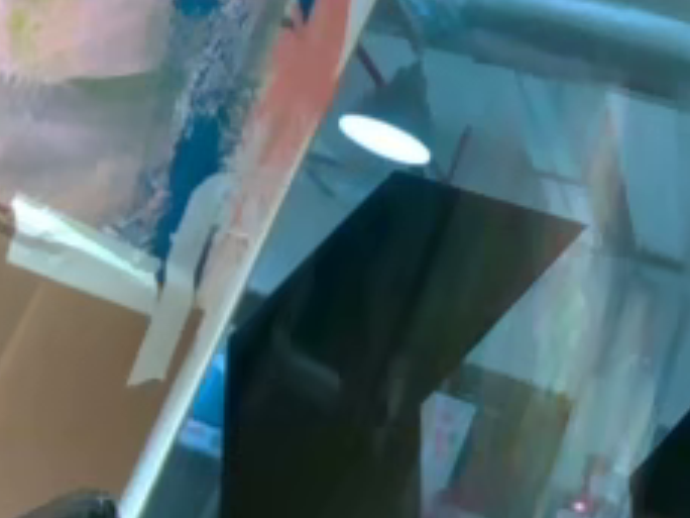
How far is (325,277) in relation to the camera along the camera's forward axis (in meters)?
1.004

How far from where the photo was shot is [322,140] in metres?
1.047

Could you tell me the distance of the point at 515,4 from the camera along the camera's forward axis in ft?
3.378

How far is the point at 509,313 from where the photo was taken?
93.3 centimetres

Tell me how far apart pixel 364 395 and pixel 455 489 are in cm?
12.4

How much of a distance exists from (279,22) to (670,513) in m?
0.569

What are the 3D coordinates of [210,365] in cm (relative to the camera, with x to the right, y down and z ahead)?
(-12.2, 10.1, 101.3)

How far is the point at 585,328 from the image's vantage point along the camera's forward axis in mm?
905

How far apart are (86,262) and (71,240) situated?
26 millimetres

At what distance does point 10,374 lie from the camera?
780mm

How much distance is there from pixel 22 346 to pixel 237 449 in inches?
10.48

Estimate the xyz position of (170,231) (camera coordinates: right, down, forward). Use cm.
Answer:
(-14.2, -2.5, 89.8)

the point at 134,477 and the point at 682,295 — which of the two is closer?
the point at 682,295

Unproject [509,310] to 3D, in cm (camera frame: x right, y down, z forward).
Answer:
(15.7, 4.9, 93.4)

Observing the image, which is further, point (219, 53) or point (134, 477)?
point (134, 477)

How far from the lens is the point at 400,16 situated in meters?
1.062

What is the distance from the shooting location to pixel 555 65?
99.4 cm

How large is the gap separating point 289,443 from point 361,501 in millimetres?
90

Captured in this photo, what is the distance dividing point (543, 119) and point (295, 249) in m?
0.280

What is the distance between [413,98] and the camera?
1.030m

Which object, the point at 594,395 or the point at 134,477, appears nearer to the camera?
the point at 594,395
